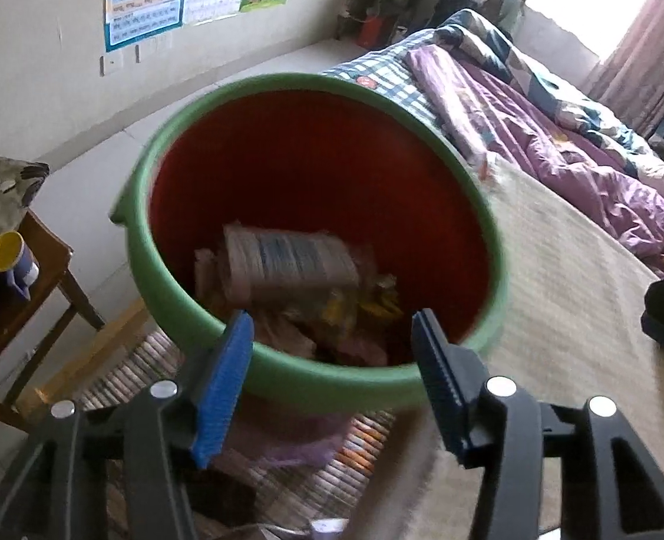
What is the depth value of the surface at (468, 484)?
approx. 18.3 cm
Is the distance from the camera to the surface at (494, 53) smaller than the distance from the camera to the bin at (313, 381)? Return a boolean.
false
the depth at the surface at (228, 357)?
approx. 9.5 cm
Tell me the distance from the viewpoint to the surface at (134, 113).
approx. 132.2 cm
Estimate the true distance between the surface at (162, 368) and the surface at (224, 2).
approx. 161.3 cm
